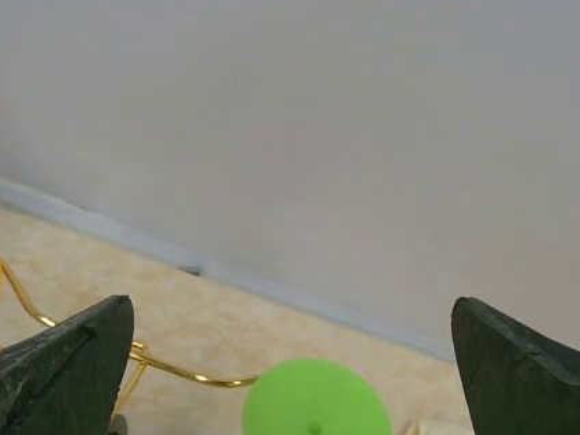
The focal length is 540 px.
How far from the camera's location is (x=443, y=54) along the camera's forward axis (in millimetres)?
447

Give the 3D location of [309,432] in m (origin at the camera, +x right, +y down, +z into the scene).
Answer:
(0.010, 0.108, 0.264)

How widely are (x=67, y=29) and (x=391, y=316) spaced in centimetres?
47.3

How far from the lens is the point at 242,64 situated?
0.500 metres

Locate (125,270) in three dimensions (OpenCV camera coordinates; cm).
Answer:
(-19.1, 6.1, 62.5)

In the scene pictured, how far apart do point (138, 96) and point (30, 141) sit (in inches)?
6.47

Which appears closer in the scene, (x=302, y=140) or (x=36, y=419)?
(x=36, y=419)

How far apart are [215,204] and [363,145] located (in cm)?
19.0

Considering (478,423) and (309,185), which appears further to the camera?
(309,185)

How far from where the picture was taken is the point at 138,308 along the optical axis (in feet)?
1.945

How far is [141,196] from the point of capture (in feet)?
2.077

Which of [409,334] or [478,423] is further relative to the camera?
[409,334]

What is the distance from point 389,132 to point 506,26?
0.443 ft

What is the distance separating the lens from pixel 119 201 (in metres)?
0.648

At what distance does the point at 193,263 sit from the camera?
2.172 feet

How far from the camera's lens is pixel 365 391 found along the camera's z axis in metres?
0.291

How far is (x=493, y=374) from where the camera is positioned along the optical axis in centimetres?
11.7

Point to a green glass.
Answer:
(313, 420)
